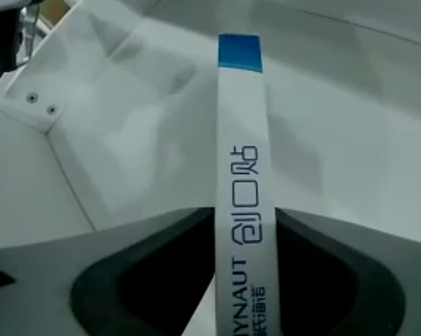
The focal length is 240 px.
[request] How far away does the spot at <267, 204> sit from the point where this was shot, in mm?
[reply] 101
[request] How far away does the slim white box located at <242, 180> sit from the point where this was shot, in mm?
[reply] 104
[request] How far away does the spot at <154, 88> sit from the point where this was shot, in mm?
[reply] 233
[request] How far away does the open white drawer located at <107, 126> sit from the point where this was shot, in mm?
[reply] 249
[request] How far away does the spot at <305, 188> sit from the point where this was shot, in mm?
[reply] 150
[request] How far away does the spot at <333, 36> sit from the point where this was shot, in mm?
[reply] 159
